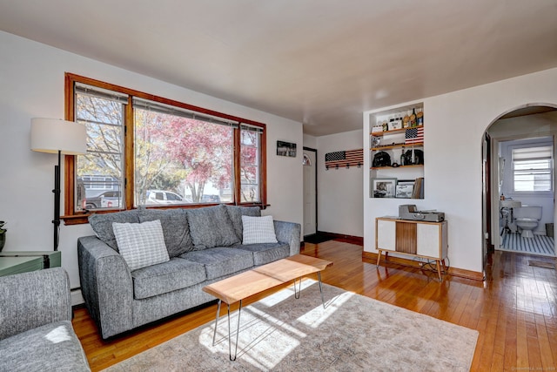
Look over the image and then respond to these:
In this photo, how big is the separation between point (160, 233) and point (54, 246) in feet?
2.97

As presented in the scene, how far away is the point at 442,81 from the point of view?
10.6 feet

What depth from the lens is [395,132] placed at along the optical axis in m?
4.34

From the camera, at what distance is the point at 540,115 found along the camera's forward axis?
14.4 feet

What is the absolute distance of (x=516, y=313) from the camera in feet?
7.98

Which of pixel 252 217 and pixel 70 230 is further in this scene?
pixel 252 217

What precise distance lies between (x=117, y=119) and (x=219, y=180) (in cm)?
150

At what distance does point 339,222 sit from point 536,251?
3.52m

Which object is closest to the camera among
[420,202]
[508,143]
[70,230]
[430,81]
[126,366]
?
[126,366]

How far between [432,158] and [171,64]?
3652 millimetres

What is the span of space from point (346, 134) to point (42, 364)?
19.4ft

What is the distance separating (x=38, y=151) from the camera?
2.21m

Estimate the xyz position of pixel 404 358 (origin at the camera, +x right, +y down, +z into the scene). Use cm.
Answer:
(87, 119, 179)

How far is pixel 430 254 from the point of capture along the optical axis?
133 inches

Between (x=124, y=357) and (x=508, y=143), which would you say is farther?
(x=508, y=143)

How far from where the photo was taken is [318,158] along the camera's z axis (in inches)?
259

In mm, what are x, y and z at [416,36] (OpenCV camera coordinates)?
(1198, -1300, 2254)

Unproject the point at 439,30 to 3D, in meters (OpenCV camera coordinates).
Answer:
(1.35, -1.30, 2.18)

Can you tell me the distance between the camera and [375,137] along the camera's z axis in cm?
457

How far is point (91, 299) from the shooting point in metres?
2.09

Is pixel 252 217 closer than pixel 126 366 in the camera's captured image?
No

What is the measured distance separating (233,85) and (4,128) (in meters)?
2.26

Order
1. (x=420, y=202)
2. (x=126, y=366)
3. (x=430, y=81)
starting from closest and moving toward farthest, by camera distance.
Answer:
(x=126, y=366)
(x=430, y=81)
(x=420, y=202)
